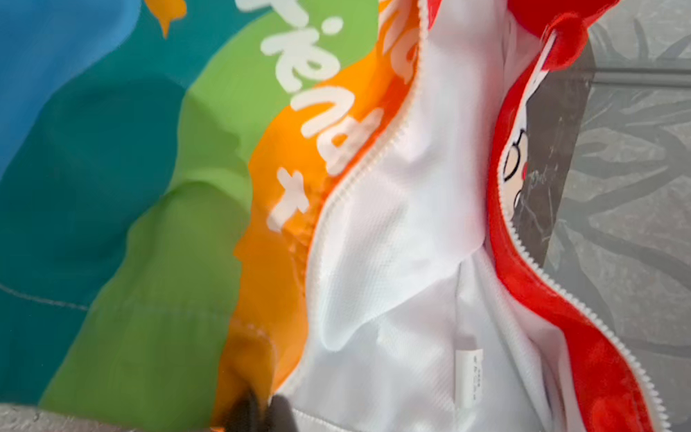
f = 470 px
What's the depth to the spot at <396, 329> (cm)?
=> 29.8
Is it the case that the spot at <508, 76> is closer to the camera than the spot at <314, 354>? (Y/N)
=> N
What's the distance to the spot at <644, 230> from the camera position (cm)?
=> 76.6
